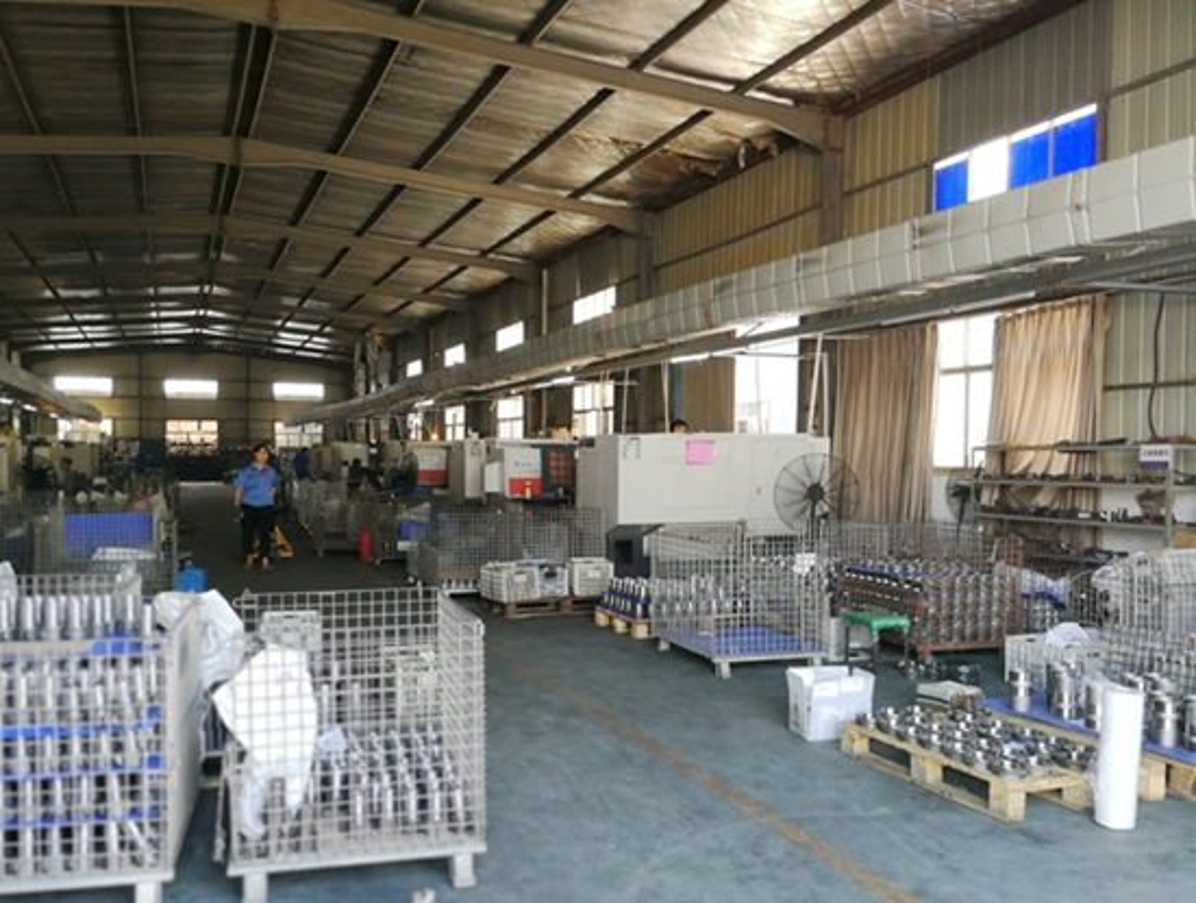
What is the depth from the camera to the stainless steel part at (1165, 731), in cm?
402.0
